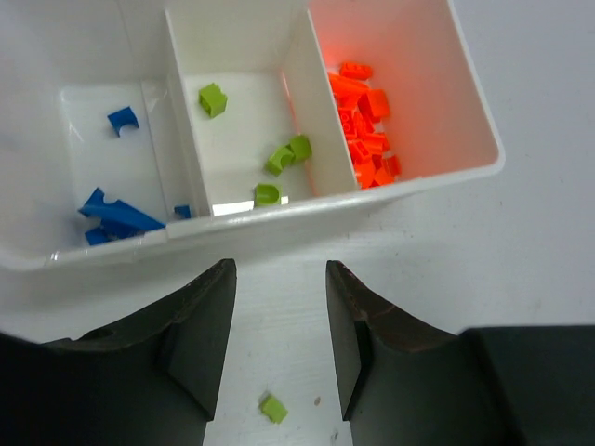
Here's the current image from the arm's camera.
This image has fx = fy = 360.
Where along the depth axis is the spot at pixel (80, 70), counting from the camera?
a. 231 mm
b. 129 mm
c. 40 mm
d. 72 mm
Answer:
a
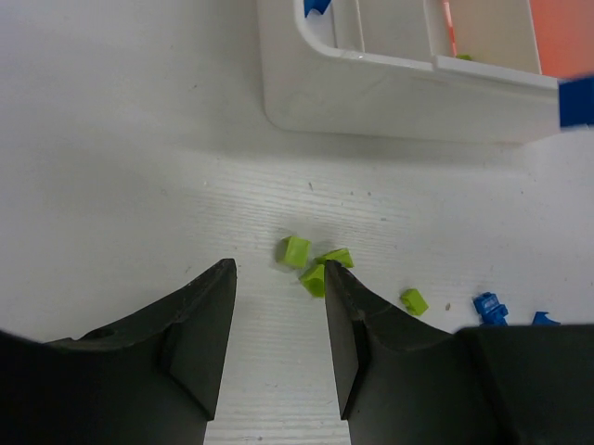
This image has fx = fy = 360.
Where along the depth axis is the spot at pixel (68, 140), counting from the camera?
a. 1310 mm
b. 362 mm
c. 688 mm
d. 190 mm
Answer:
d
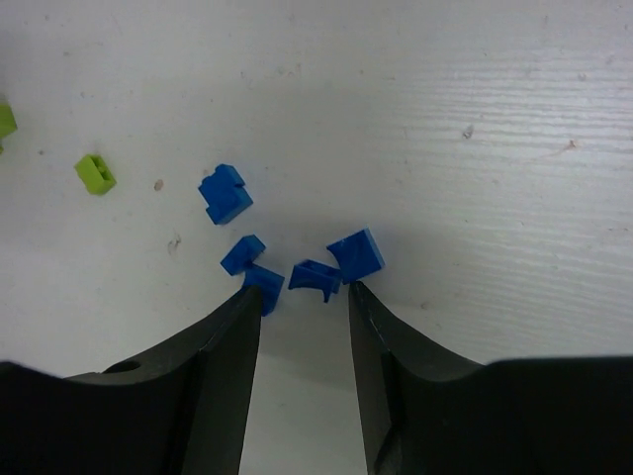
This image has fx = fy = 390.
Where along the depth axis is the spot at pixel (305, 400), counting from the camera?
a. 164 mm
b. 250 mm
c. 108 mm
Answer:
a
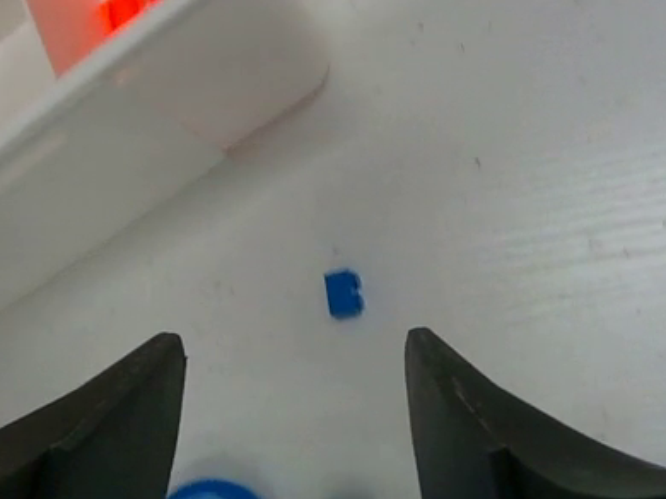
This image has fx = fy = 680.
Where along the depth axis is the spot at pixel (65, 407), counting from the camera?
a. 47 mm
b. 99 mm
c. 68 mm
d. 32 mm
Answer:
b
